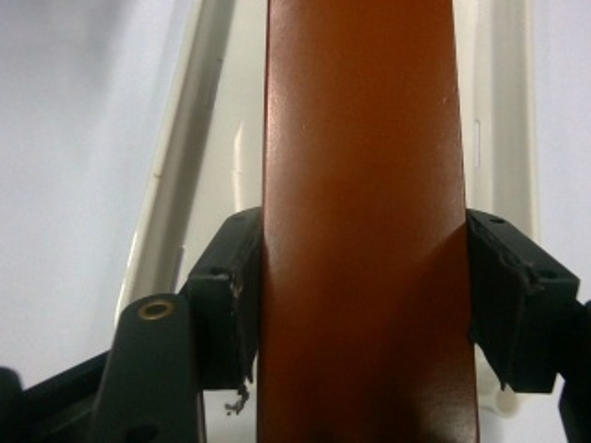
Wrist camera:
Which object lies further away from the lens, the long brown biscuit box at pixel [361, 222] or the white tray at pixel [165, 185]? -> white tray
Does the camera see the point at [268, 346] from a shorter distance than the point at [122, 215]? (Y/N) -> Y
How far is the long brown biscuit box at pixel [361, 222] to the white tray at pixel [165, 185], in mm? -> 130
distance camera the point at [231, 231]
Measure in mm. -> 90
